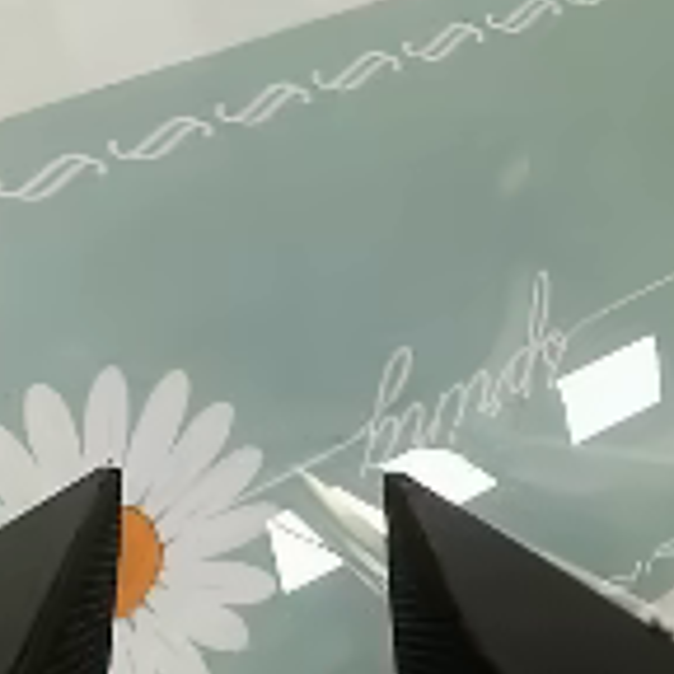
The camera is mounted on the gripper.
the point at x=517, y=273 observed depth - 402 millimeters
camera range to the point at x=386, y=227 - 367 millimeters
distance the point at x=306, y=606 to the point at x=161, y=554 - 60 millimeters
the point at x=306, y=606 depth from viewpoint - 375 millimeters
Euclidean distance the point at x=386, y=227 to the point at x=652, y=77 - 130 millimeters
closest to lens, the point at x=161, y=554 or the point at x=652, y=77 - the point at x=161, y=554
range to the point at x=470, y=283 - 391 millimeters
